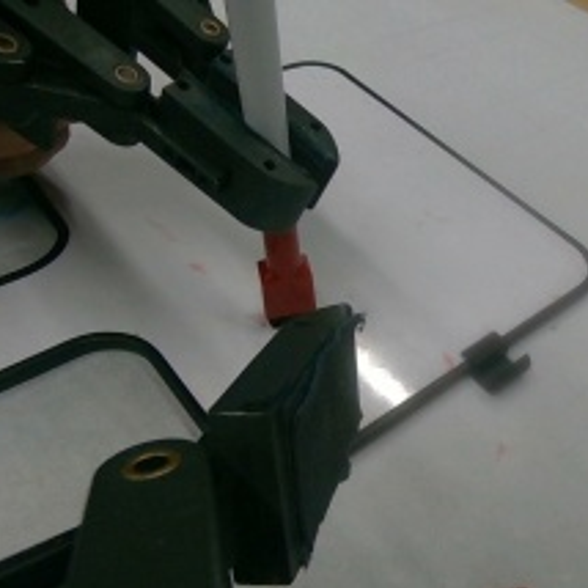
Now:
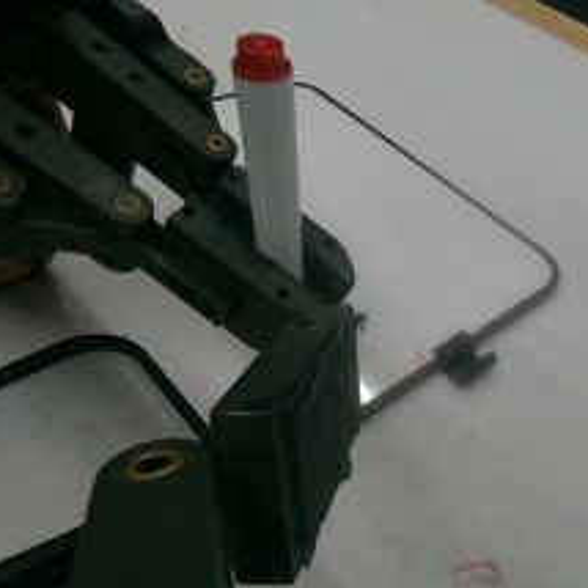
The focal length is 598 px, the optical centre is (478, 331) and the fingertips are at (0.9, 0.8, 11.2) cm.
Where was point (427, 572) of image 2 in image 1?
out of view
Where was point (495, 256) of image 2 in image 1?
[528, 251]
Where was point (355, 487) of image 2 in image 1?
[378, 503]
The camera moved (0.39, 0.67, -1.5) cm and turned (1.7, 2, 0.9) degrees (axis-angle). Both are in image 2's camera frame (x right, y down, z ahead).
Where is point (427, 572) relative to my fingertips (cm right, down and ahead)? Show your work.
Match in image 1: out of view, so can't triangulate
Estimated depth ~ 17.0 cm
Right of the camera = (x - centre x) * depth / focal length = (427 - 478) * 17.0 / 598 = -1.4 cm
Down from the camera = (y - centre y) * depth / focal length = (572 - 331) * 17.0 / 598 = 6.9 cm
Offset = (right, down, depth) - fingertips = (-1.4, 6.9, 17.0) - (0.9, 0.8, 11.2) = (-2.3, 6.1, 5.8) cm
Between the fingers? no
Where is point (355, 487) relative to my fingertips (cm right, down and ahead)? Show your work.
Match in image 1: (378, 503)
Lens distortion: small
Corrected for the turn = (378, 503) rotated by (-1.7, -2, -0.9) degrees = (358, 525)
Disparity in y = 525 - 487 = 38 px
Pixels from centre = 525 - 331 = 194 px
Depth = (focal length * move down - pixels from centre * move ahead) / disparity = (598 * 0.67 - 194 * (-1.5)) / 38 = (400.66 - (-291)) / 38 = 691.66 / 38 = 18.2 cm
Right of the camera = (x - centre x) * depth / focal length = (355 - 478) * 18.2 / 598 = -3.7 cm
Down from the camera = (y - centre y) * depth / focal length = (487 - 331) * 18.2 / 598 = 4.7 cm
Offset = (right, down, depth) - fingertips = (-3.7, 4.7, 18.2) - (0.9, 0.8, 11.2) = (-4.6, 3.9, 7.0) cm
Between the fingers? no
